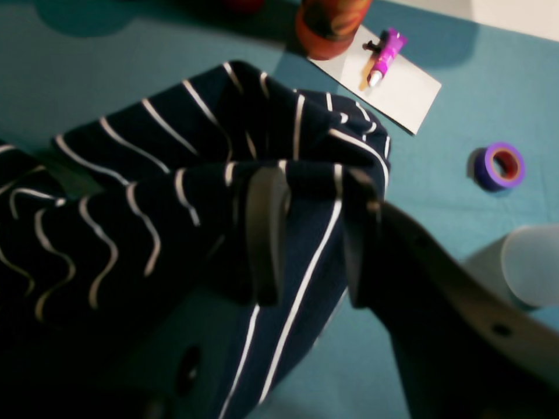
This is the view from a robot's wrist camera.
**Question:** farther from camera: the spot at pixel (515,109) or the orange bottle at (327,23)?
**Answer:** spot at pixel (515,109)

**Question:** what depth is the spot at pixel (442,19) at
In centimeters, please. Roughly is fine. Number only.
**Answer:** 37

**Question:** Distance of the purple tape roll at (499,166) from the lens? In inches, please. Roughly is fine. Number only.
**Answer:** 13

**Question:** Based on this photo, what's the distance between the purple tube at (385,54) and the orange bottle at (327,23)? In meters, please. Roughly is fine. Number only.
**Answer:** 0.09

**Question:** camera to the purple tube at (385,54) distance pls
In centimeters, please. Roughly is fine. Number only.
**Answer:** 33

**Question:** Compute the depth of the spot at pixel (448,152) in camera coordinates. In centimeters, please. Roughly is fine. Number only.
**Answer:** 33

